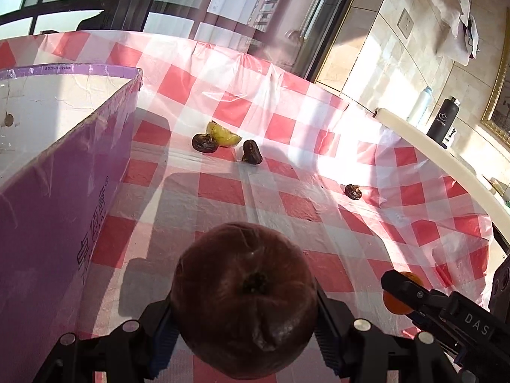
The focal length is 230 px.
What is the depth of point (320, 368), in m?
0.147
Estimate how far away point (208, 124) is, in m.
0.355
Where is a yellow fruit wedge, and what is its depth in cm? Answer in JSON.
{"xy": [224, 138], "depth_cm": 35.3}
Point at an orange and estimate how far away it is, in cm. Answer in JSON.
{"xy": [393, 304], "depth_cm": 15.7}
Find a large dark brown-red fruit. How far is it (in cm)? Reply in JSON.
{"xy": [243, 295], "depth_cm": 7.2}
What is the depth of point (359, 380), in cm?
4.9
